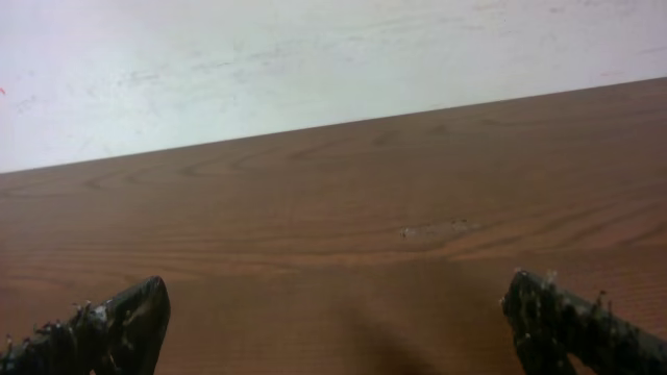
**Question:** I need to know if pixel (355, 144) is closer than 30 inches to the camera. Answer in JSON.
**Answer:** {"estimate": true}

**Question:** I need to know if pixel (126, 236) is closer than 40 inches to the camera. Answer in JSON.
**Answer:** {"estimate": true}

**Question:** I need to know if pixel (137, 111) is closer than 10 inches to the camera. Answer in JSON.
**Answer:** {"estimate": false}

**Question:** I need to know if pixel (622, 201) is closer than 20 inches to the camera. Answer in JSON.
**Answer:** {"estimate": true}

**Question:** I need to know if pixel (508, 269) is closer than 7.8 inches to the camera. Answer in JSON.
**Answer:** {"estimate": false}

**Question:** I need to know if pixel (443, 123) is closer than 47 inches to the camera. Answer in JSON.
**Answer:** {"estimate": true}

